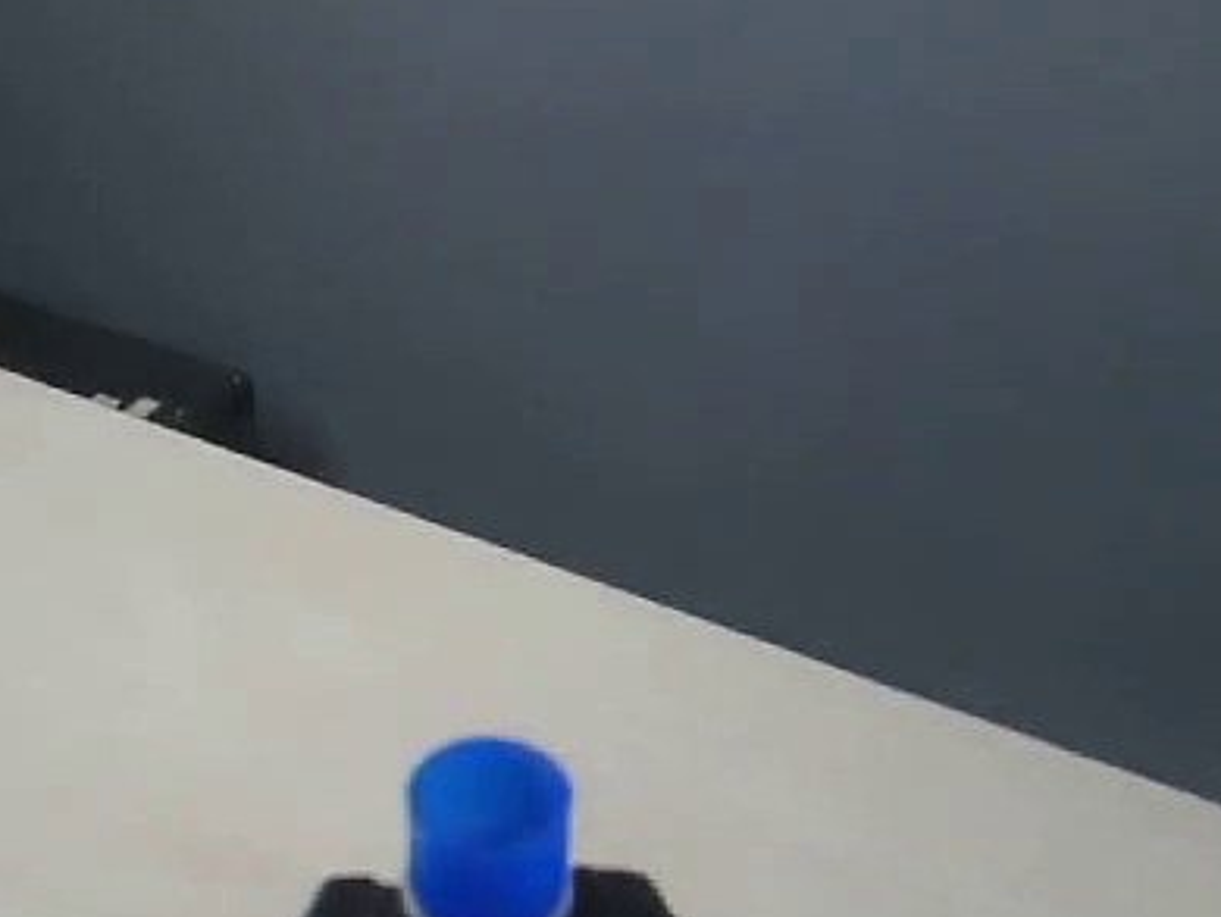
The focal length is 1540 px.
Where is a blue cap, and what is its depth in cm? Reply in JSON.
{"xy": [486, 796], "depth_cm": 10.6}
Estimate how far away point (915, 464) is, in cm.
75.0
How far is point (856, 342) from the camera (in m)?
0.73
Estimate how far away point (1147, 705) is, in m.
0.75
